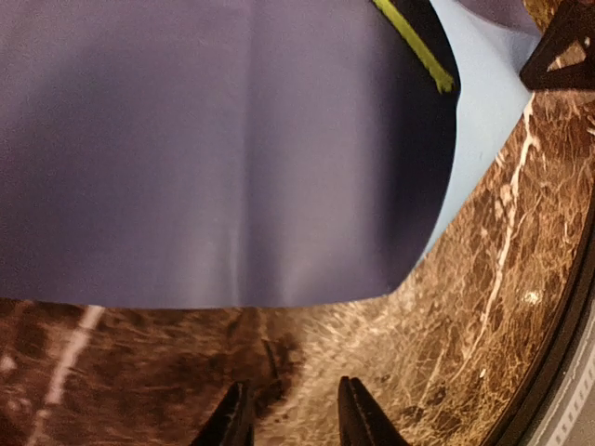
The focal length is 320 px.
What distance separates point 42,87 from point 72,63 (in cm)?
1.7

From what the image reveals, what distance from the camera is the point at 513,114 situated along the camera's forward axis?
0.560ft

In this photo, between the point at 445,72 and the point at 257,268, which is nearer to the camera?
the point at 257,268

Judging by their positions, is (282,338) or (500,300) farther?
(500,300)

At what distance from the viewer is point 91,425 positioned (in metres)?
0.093

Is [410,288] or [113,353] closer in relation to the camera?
[113,353]

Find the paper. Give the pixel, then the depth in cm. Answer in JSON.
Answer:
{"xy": [232, 139], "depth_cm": 12.2}

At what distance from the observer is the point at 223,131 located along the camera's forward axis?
0.397 ft

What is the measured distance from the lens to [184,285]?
111 mm

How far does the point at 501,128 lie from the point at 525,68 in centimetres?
6.8

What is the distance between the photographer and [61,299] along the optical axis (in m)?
0.097

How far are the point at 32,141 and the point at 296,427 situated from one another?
16.2 centimetres

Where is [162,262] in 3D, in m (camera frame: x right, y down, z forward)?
(-0.046, 0.014, 0.110)

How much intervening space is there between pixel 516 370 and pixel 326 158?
173 millimetres

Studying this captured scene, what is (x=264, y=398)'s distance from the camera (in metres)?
0.112

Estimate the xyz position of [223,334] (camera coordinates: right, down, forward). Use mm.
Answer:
(-24, 41, 112)

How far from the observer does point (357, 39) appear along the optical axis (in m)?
0.144

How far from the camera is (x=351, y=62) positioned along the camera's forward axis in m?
0.141
